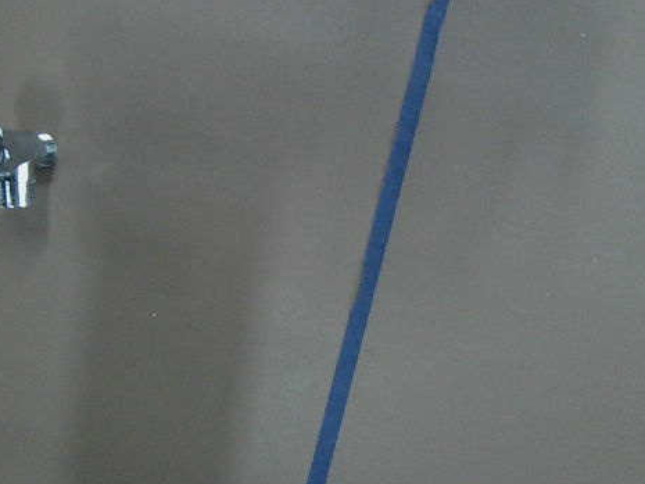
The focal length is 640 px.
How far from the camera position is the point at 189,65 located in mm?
326

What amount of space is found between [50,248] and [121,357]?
0.070 metres

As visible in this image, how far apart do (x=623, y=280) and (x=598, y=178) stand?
54 millimetres

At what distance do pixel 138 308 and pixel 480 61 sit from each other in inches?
8.65

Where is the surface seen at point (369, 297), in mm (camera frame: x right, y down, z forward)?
(25, 29, 338)

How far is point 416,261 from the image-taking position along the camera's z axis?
0.335 meters

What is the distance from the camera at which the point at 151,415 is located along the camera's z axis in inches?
13.81

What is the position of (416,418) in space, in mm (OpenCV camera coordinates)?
(50, 93, 345)

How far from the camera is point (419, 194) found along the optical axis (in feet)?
1.084

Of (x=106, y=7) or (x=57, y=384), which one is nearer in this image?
(x=106, y=7)

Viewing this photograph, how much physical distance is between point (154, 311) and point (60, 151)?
0.323 feet

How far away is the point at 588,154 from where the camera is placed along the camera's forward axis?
1.064 feet

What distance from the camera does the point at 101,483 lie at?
35.7 cm

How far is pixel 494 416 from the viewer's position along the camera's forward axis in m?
0.343

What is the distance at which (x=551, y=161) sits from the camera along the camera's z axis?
1.068 feet

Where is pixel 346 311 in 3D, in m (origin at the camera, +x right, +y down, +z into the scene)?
(0.012, 0.036, 0.340)

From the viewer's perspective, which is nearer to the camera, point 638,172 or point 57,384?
point 638,172

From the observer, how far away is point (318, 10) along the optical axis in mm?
320

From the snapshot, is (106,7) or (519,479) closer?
(106,7)

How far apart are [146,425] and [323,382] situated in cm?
10.0

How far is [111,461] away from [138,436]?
21 millimetres
